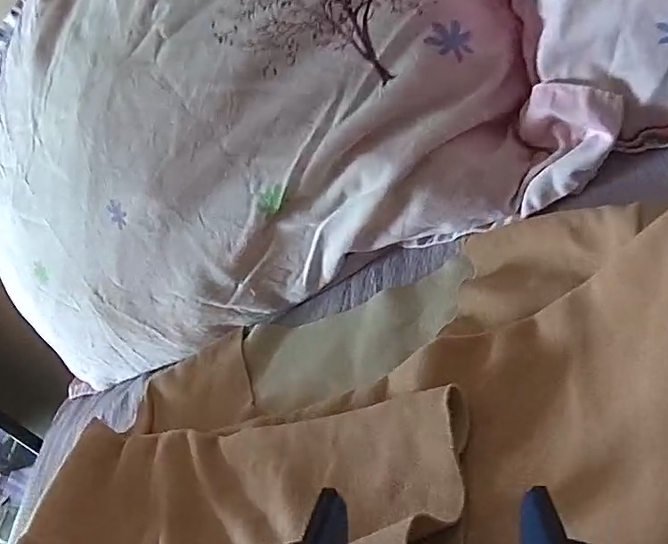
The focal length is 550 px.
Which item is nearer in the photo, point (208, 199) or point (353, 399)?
point (353, 399)

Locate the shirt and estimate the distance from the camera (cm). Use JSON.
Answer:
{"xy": [525, 431], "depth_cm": 19.0}

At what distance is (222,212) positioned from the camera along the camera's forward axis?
0.337 meters

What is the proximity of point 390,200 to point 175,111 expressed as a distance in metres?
0.140

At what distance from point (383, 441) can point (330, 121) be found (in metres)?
0.177

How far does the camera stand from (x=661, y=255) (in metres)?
0.183

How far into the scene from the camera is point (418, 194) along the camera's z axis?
299 millimetres

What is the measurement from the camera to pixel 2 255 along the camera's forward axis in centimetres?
47.0

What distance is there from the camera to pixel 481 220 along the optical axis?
0.300 m

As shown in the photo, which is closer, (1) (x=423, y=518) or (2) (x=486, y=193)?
(1) (x=423, y=518)

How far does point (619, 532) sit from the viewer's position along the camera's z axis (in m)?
0.124

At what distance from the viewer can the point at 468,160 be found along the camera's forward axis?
291 mm

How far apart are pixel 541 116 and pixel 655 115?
2.43 inches

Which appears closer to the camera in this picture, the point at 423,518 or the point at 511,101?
the point at 423,518

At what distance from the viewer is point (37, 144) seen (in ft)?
1.178

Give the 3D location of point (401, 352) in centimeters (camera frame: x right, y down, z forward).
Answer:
(3.4, 4.1, 27.6)

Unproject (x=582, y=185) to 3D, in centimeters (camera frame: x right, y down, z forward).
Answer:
(13.1, -5.1, 27.5)

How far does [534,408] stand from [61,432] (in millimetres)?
587
